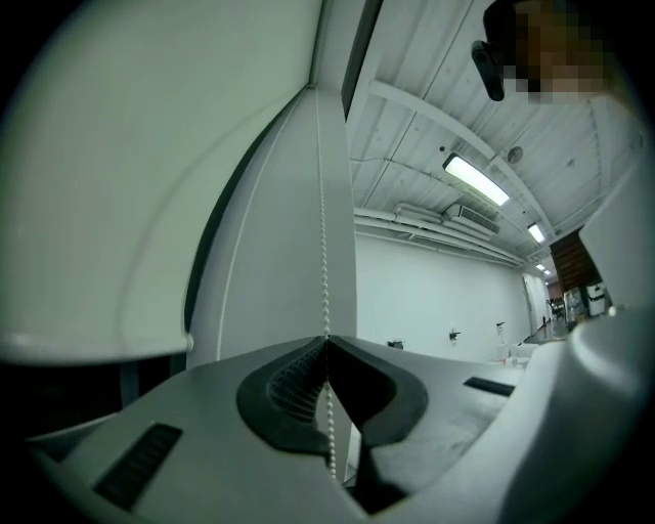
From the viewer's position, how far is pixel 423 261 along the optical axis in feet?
7.361

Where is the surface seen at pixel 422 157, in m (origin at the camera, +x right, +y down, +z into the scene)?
(1.060, -1.186, 1.390)

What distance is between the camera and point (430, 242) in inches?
93.24

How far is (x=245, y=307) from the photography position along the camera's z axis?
0.196 metres

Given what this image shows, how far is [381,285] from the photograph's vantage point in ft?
6.451

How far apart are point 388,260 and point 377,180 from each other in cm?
110.5

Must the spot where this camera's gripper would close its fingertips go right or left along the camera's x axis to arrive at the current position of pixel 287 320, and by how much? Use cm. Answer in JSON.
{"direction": "left", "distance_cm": 6.4}

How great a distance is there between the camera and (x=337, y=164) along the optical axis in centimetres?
33.9

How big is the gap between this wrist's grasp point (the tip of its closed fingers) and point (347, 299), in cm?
11.3

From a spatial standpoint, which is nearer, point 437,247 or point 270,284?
point 270,284

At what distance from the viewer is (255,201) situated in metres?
0.264

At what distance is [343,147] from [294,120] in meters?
0.241

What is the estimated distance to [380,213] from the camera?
6.271 ft

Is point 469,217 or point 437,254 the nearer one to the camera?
point 469,217

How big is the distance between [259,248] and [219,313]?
0.375 feet

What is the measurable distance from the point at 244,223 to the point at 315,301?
0.178 m

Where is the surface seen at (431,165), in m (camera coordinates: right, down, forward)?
(1.224, -1.149, 1.459)

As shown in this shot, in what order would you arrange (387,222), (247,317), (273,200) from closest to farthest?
(247,317) → (273,200) → (387,222)

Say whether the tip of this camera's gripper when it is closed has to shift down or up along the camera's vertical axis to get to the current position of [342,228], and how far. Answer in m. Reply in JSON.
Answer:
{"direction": "up", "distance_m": 0.112}

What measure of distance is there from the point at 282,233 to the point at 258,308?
4.85 inches

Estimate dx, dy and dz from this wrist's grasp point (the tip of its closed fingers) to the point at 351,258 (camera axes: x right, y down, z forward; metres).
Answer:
(0.030, -0.059, 0.137)

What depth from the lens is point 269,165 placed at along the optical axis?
0.306 meters

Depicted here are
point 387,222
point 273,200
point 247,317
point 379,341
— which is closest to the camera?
point 247,317

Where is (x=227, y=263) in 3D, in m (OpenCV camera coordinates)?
(-0.154, 0.003, 0.213)

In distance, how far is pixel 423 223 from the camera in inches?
76.80

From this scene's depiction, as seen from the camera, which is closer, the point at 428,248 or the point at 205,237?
the point at 205,237

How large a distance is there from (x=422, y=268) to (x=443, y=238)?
640mm
